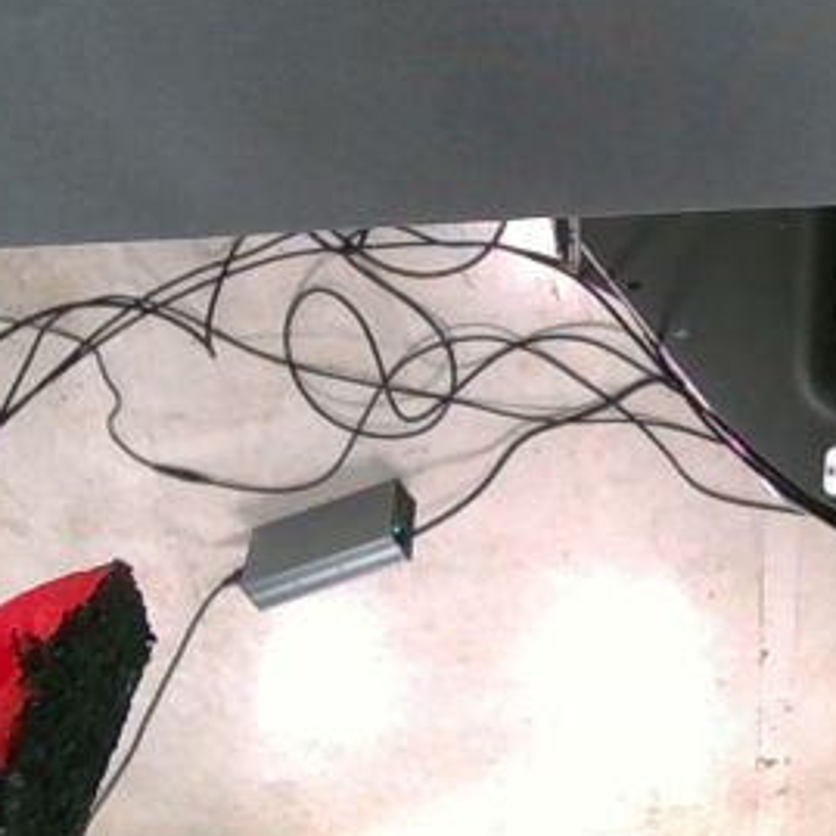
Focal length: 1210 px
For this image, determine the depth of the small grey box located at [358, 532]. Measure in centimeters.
About 142.1 cm
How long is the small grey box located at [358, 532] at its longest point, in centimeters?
About 21.8 cm
